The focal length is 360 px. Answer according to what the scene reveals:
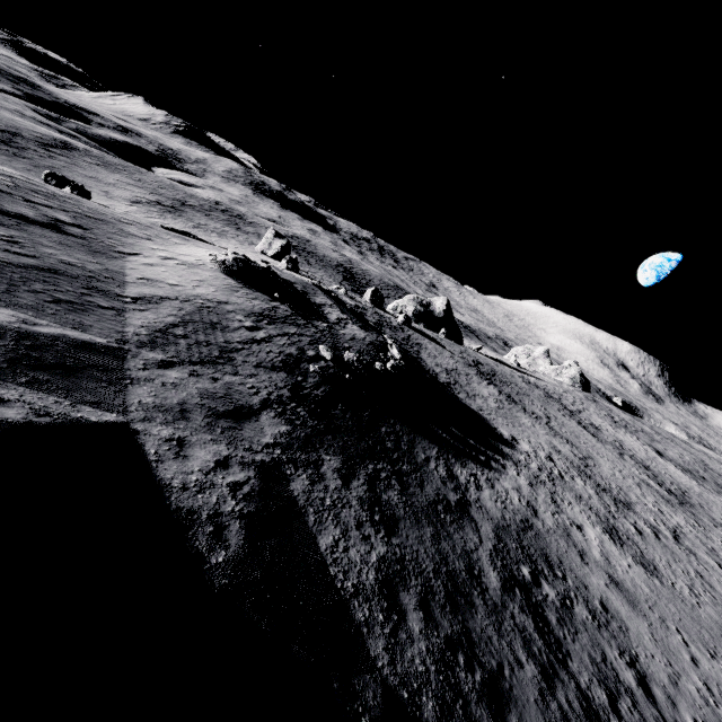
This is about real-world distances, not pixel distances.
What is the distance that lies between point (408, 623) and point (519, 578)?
649 cm

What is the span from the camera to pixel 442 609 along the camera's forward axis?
8.74 m

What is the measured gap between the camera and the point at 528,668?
8734mm

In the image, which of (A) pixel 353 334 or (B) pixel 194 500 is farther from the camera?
(A) pixel 353 334

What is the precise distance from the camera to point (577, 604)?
12.7 meters

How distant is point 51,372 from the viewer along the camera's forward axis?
7762mm

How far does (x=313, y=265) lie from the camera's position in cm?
7956

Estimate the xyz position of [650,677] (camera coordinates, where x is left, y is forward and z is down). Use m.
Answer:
(-8.95, 11.16, 9.79)

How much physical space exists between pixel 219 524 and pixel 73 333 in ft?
23.2

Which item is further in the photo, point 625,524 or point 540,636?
point 625,524

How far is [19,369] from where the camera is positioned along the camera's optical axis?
7.22m

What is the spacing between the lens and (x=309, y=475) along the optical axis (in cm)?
1060

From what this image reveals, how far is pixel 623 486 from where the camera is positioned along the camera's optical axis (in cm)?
2905

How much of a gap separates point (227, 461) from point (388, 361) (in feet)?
47.4

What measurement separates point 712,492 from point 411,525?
185 ft

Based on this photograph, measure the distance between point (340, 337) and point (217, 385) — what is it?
34.6 ft

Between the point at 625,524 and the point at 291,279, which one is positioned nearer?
the point at 625,524

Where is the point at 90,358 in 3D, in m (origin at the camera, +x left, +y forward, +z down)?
(6.91, 9.23, -0.07)

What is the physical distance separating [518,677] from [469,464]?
35.8ft

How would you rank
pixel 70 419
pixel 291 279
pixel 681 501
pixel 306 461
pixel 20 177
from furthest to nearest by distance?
pixel 681 501 → pixel 291 279 → pixel 20 177 → pixel 306 461 → pixel 70 419

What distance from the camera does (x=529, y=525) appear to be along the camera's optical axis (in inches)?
636

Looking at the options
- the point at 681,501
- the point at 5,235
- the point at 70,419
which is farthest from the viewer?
the point at 681,501

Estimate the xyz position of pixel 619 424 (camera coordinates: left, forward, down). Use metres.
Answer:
(-44.24, 61.69, 10.89)
